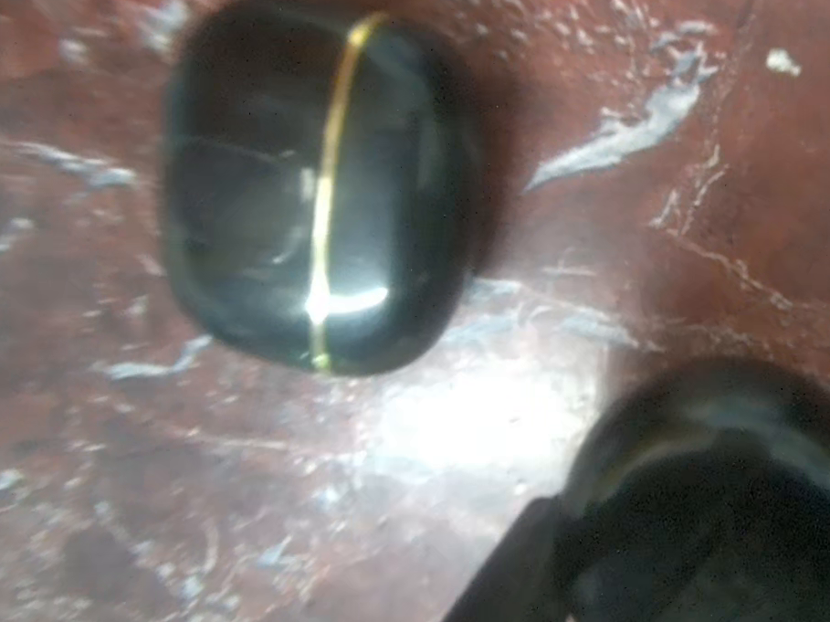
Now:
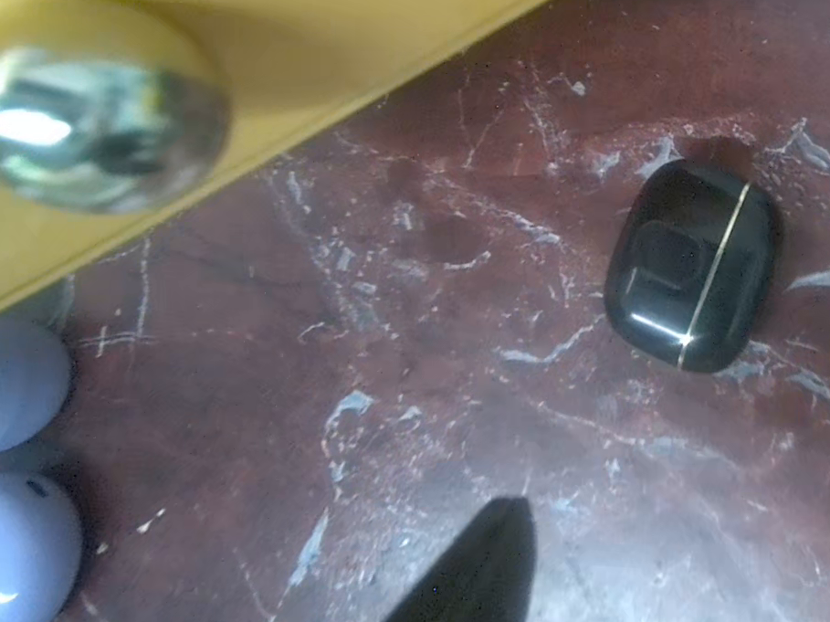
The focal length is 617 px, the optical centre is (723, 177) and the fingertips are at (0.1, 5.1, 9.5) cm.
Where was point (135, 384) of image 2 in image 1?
out of view
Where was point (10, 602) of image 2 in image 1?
out of view
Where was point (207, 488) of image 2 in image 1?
out of view
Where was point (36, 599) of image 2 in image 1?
out of view
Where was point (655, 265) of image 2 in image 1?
[223, 216]
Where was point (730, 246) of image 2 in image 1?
[348, 153]
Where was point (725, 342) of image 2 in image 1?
[407, 305]
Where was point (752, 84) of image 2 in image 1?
out of view
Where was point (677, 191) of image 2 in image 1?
[225, 73]
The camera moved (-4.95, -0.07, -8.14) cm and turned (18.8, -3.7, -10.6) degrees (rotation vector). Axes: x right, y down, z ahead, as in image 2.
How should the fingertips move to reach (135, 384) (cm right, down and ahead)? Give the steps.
Match in image 1: out of view, so can't triangulate
Estimated depth ≈ 20.5 cm
Right of the camera ≈ -19.6 cm
Down from the camera ≈ 6.4 cm
Offset = (right, down, depth) − fingertips = (-19.6, 6.4, 20.5) − (0.1, 5.1, 9.5) = (-19.7, 1.3, 11.0) cm
Is that point where the fingertips would close? no
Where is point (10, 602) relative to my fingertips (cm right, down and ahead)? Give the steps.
Match in image 1: out of view, so can't triangulate
Estimated depth ≈ 17.8 cm
Right of the camera ≈ -20.6 cm
Down from the camera ≈ 11.5 cm
Offset = (right, down, depth) − fingertips = (-20.6, 11.5, 17.8) − (0.1, 5.1, 9.5) = (-20.7, 6.4, 8.3) cm
Is that point where the fingertips would close? no
